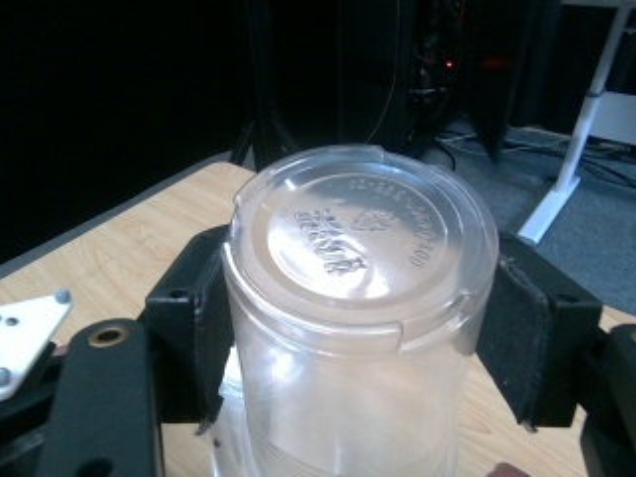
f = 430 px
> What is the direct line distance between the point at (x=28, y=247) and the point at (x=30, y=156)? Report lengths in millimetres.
281 millimetres
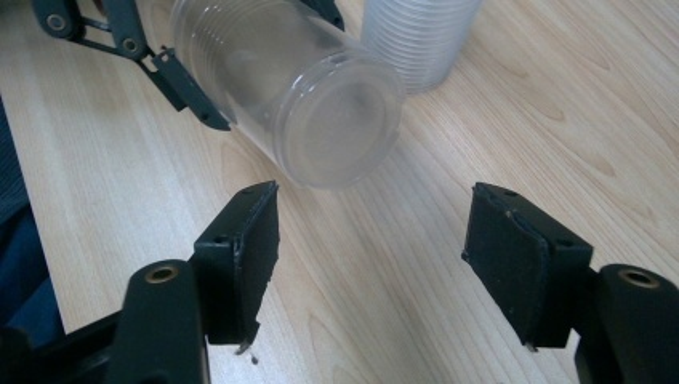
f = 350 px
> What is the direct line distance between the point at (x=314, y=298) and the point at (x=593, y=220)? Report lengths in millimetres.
187 millimetres
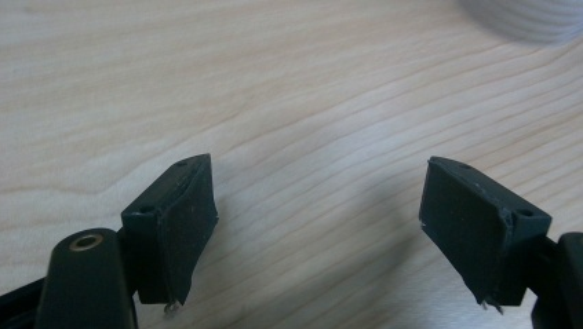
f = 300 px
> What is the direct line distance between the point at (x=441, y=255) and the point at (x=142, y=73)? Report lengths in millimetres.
140 millimetres
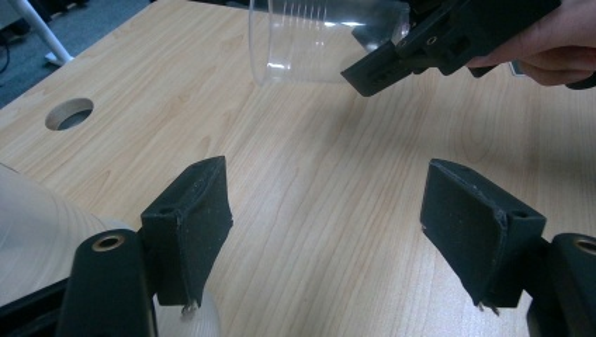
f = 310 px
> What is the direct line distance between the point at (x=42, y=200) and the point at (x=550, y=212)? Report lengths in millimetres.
285 millimetres
